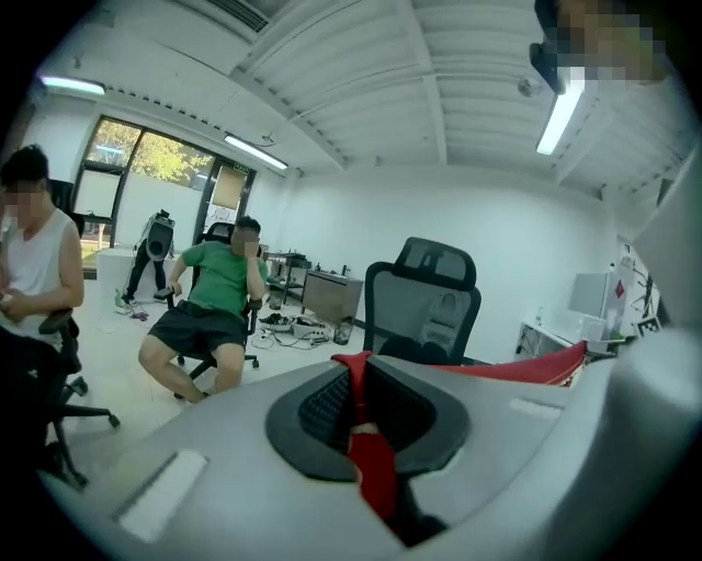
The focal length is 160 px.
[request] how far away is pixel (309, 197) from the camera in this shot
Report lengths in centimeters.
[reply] 317.8 cm.
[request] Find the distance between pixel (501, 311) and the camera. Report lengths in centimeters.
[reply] 160.4 cm.
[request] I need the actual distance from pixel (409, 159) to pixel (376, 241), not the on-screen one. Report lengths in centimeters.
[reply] 145.7 cm.
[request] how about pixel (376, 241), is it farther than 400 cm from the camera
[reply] No.
